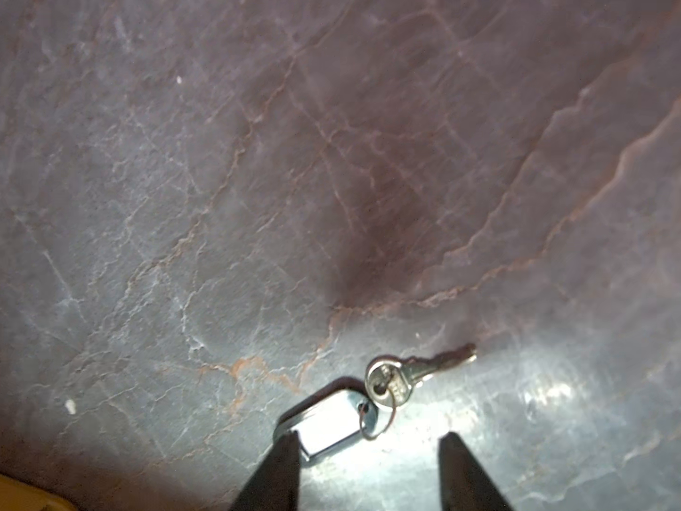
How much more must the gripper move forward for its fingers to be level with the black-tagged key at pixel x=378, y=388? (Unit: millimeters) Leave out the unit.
27
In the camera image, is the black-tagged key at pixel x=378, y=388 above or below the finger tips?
above
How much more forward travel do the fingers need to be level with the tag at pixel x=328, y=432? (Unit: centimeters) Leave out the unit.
2.4
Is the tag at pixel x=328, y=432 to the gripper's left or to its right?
left
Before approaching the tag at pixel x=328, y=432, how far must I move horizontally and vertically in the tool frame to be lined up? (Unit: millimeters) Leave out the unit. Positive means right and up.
(-15, -21)
